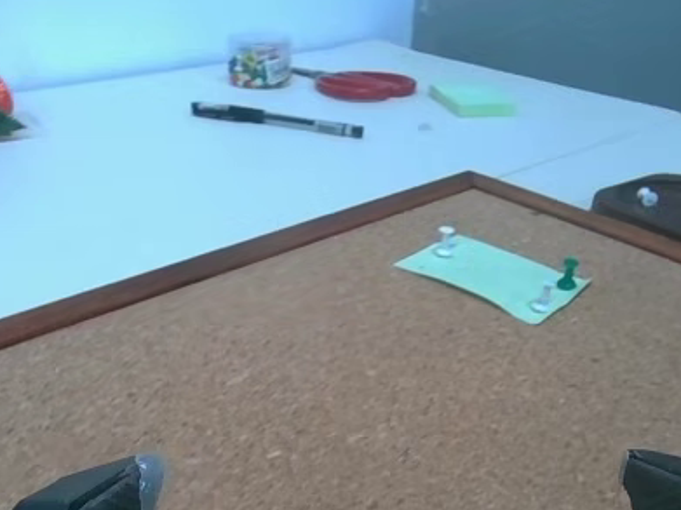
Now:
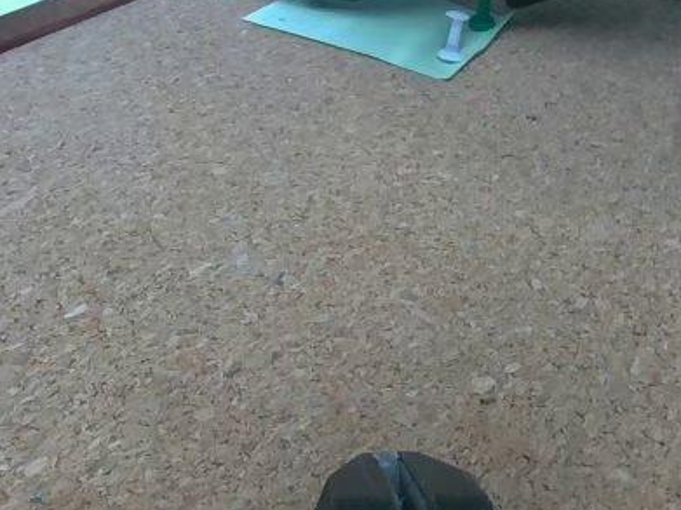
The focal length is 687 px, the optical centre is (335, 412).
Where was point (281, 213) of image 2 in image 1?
[410, 407]
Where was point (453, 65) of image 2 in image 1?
[542, 314]
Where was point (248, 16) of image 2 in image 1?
[397, 262]
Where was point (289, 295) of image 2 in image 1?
[412, 462]
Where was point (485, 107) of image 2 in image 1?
[561, 348]
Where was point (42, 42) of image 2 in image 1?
[255, 267]
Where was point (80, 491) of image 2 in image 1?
out of view
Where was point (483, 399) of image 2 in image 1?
out of view
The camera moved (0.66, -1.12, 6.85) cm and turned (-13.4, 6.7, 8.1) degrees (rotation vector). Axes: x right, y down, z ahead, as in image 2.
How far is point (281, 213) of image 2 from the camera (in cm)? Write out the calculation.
In image 1: (410, 407)
Lens distortion: small
Corrected for the turn = (410, 407) rotated by (13.4, -6.7, -8.1) degrees = (317, 239)
Parallax in x = 317 - 281 = 36 px
Pixels from centre = 317 - 335 = -18 px
Depth = (focal length · move right - pixels from centre · move ahead) / parallax = (687 · 0.66 - (-18) · 6.85) / 36 = (453.42 - (-123.3)) / 36 = 576.72 / 36 = 16.0 cm
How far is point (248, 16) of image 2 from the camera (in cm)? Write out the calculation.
In image 1: (397, 262)
Lens distortion: too large to triangulate
Depth ≈ 21.9 cm
